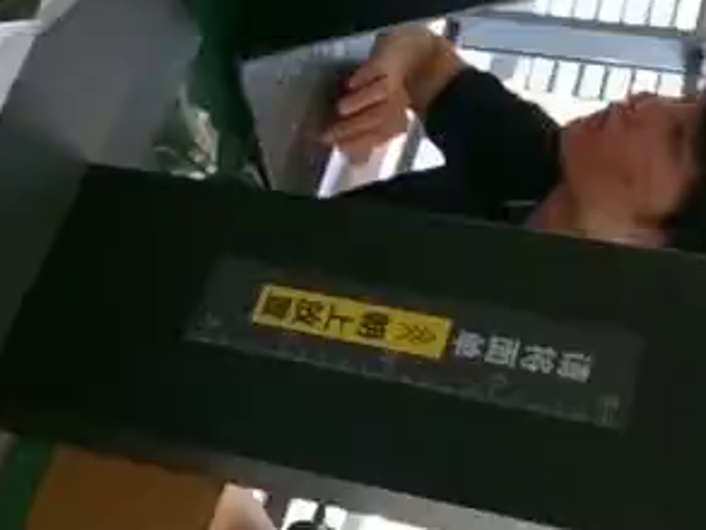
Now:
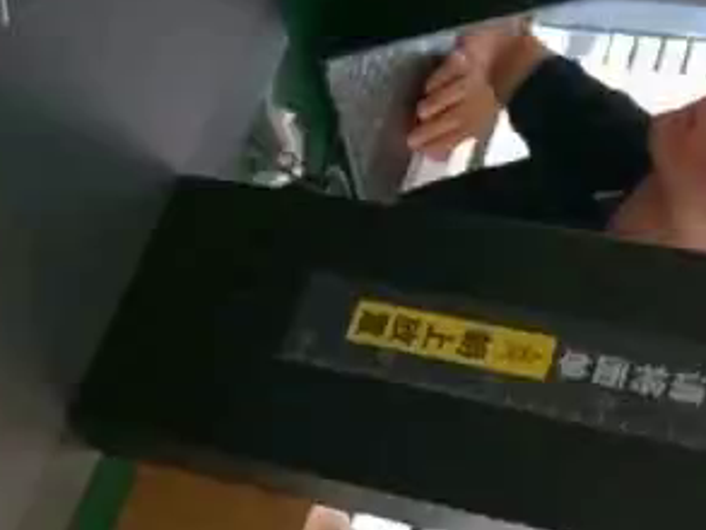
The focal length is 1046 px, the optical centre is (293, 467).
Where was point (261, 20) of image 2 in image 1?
[170, 20]
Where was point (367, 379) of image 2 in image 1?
[270, 358]
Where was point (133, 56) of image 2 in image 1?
[42, 44]
